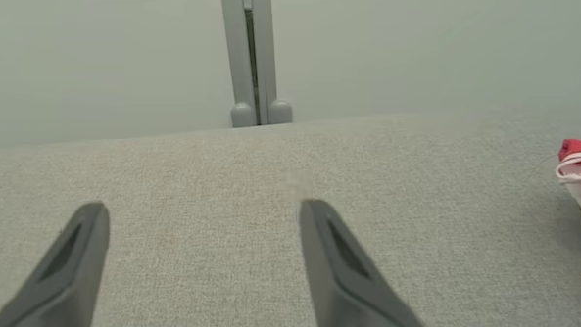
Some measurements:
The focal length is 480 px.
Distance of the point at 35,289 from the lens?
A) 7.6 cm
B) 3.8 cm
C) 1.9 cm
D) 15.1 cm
A
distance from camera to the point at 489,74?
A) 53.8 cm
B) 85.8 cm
B
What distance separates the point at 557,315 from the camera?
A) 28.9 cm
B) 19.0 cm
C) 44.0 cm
A
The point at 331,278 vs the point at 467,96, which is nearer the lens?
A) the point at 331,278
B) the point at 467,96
A
